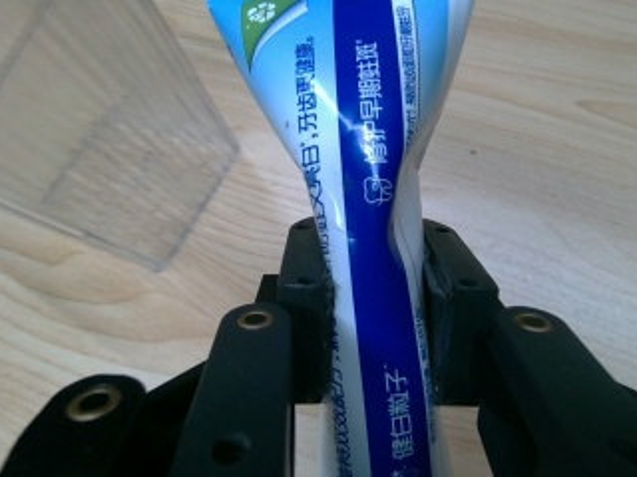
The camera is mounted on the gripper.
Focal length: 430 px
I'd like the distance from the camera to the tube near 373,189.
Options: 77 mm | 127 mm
77 mm
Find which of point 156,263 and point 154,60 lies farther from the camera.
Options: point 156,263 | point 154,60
point 156,263
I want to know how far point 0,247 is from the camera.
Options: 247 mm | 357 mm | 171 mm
247 mm
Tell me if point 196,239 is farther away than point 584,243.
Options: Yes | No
Yes
